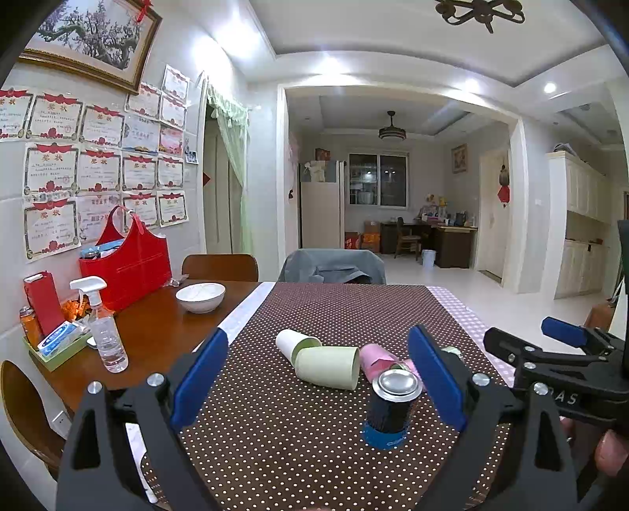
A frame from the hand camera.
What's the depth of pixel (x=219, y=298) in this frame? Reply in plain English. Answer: 70.2 cm, roughly.
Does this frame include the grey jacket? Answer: Yes.
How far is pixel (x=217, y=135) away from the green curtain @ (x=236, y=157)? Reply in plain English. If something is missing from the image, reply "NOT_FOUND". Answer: Just about 44.0 cm.
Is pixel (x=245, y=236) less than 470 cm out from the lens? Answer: Yes.
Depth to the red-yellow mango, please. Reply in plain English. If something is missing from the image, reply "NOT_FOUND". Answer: NOT_FOUND
